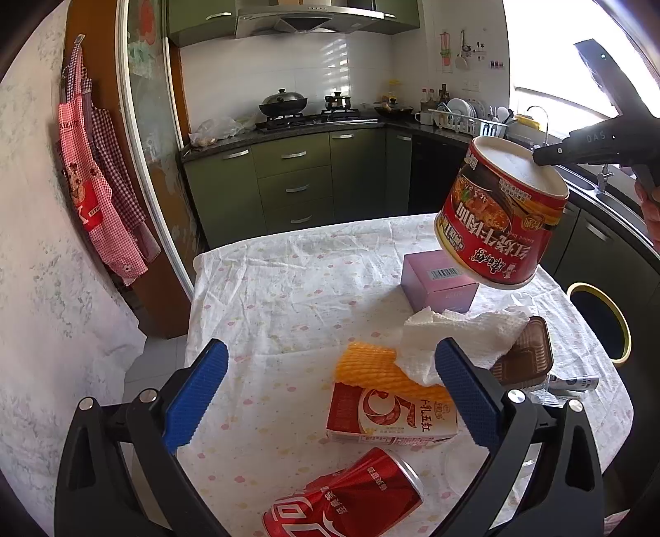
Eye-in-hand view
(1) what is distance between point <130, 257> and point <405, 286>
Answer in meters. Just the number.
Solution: 0.927
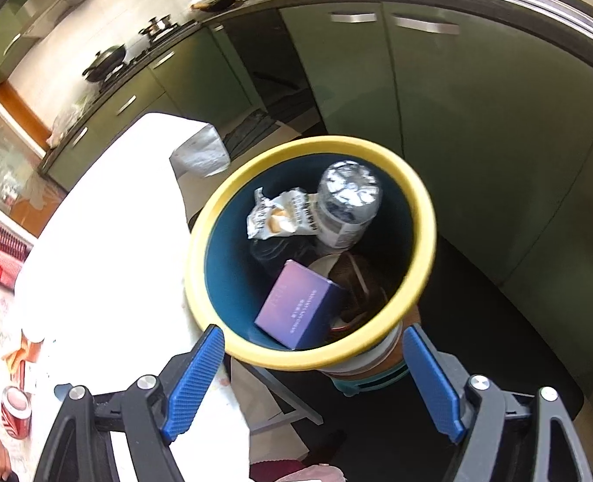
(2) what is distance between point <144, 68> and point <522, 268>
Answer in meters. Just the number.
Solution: 1.817
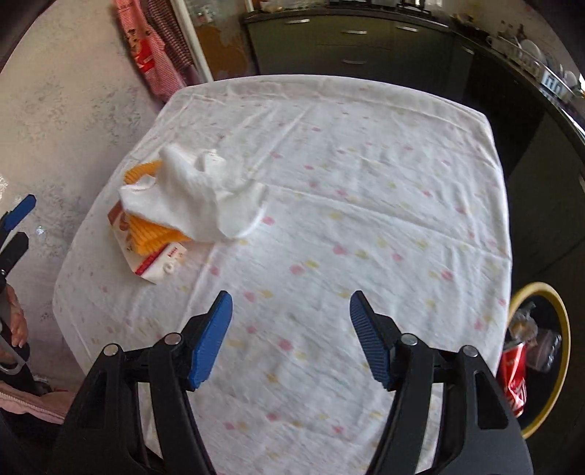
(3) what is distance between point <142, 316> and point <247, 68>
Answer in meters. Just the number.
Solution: 1.484
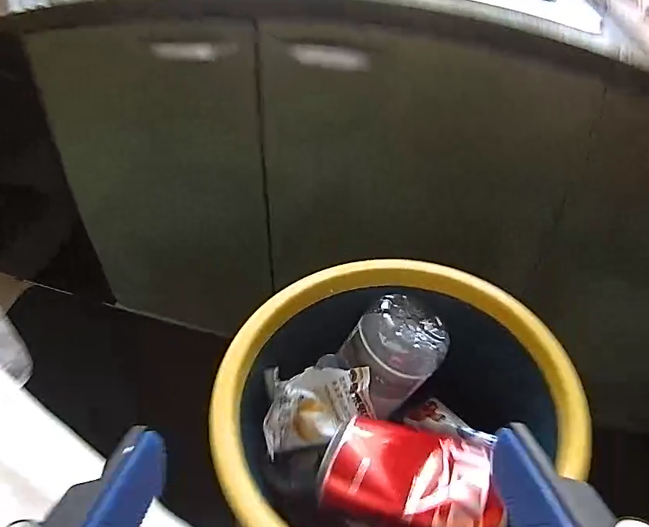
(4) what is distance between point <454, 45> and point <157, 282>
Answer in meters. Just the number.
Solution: 0.716
